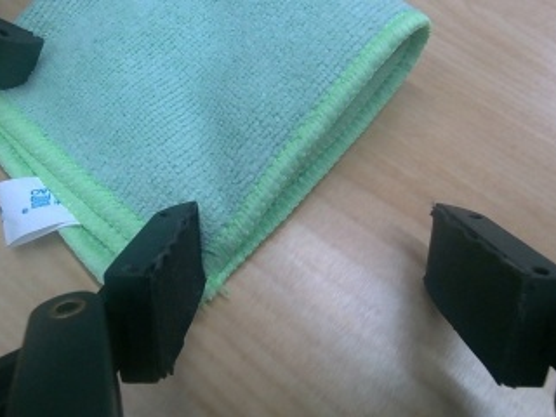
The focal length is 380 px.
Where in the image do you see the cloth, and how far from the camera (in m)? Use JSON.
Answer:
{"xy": [202, 105], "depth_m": 0.114}

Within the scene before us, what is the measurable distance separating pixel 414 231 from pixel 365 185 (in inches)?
0.81

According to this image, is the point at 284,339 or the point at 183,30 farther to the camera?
the point at 183,30

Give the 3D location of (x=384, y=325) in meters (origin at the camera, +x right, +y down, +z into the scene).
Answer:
(0.028, 0.031, 0.100)

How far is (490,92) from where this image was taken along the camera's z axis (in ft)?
0.438

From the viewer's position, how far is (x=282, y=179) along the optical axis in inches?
4.09

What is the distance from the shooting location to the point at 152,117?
4.32 inches

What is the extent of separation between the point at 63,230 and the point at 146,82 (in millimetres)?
52

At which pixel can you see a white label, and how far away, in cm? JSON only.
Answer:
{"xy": [26, 209], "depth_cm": 11.5}

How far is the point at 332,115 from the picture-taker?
3.91 inches

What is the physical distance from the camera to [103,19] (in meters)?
0.131

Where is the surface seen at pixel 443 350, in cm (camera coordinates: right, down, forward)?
(4.3, 3.7, 9.6)

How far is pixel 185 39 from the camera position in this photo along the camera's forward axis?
4.76 inches

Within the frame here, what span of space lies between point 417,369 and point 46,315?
0.274 ft

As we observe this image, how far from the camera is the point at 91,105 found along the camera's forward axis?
126 mm

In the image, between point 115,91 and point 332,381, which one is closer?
point 332,381

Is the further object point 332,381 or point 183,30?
point 183,30

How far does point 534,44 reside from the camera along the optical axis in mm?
143

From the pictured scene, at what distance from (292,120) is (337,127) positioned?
0.013 metres
